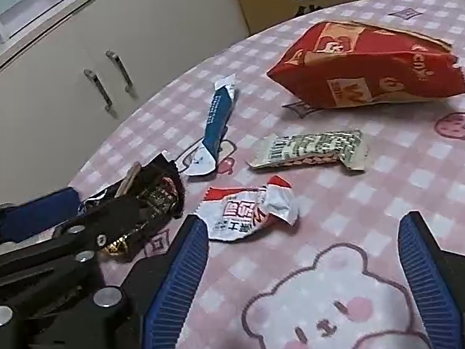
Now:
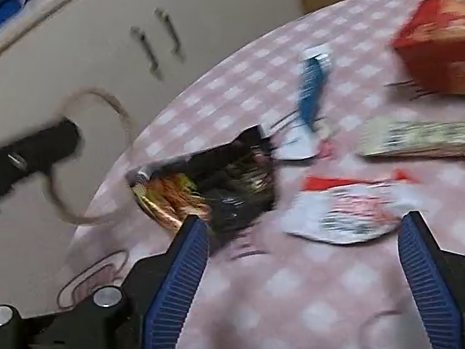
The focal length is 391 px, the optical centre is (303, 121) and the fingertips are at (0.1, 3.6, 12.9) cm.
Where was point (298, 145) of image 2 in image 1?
[202, 164]
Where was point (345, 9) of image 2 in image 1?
[258, 41]
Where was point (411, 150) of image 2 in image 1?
[290, 160]
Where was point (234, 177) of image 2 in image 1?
[150, 194]
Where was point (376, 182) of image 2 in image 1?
[258, 189]
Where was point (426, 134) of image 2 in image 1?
[303, 145]
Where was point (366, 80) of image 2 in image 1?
[267, 103]
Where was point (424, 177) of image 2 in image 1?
[300, 181]
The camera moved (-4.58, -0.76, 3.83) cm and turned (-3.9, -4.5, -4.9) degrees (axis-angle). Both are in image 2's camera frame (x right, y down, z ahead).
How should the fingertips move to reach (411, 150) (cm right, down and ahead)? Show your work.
In image 1: (290, 160)
Lens distortion: small
Corrected for the turn = (290, 160) rotated by (3.9, 4.5, 4.9) degrees = (319, 133)
Shift in x = 319 - 411 = -92 px
Pixels from centre = 319 - 303 = 16 px
Depth = (focal length * move right - pixels from centre * move ahead) / shift = (391 * (-4.58) - 16 * 3.83) / (-92) = (-1790.78 - 61.28) / (-92) = -1852.06 / (-92) = 20.1 cm
Right of the camera = (x - centre x) * depth / focal length = (411 - 303) * 20.1 / 391 = 5.6 cm
Down from the camera = (y - centre y) * depth / focal length = (150 - 121) * 20.1 / 391 = 1.5 cm
Offset = (right, down, depth) - fingertips = (5.6, 1.5, 20.1) - (0.1, 3.6, 12.9) = (5.5, -2.1, 7.2) cm
Between the fingers? no
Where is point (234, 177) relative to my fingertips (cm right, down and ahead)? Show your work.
In image 1: (150, 194)
Lens distortion: too large to triangulate
Depth by eye: about 19.9 cm
Right of the camera = (x - centre x) * depth / focal length = (234 - 303) * 19.9 / 391 = -3.5 cm
Down from the camera = (y - centre y) * depth / focal length = (177 - 121) * 19.9 / 391 = 2.9 cm
Offset = (right, down, depth) - fingertips = (-3.5, 2.9, 19.9) - (0.1, 3.6, 12.9) = (-3.6, -0.7, 7.0) cm
Between the fingers? no
